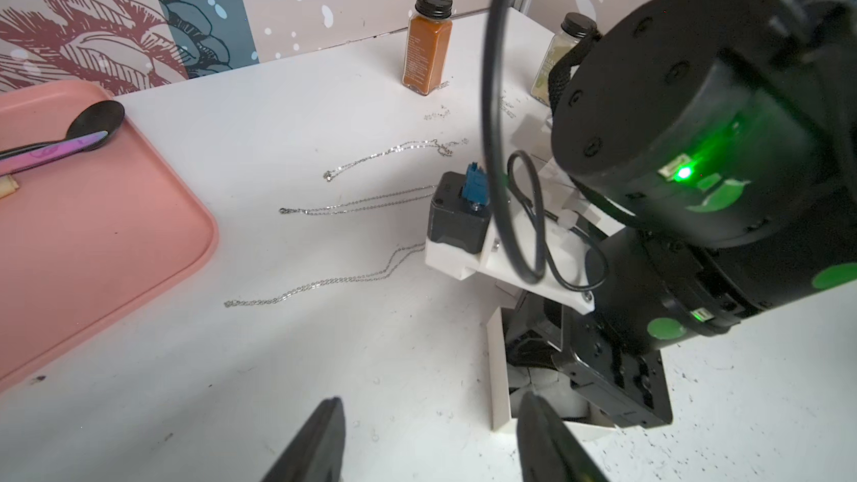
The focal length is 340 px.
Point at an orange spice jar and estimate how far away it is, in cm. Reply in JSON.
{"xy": [431, 24], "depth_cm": 39.8}
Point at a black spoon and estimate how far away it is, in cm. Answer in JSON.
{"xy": [97, 122], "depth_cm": 31.1}
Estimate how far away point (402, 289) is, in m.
0.285
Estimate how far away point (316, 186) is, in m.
0.334
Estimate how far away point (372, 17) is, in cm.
55.7
